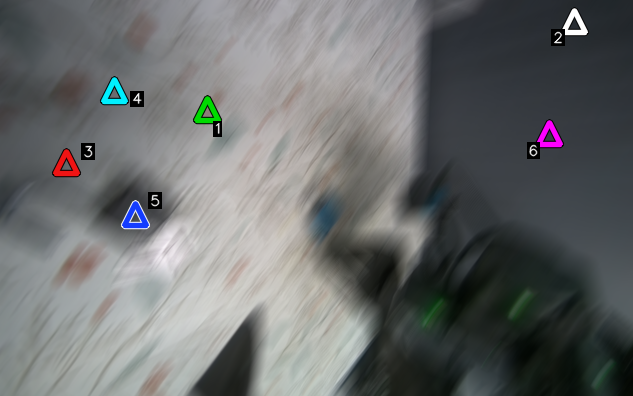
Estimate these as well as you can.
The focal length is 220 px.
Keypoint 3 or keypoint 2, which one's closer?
keypoint 3

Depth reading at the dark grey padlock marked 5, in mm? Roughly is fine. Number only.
138

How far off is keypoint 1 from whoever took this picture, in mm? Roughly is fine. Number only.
178

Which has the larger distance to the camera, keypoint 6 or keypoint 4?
keypoint 6

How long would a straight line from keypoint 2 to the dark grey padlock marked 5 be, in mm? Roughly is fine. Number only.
797

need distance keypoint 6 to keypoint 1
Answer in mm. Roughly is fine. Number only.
681

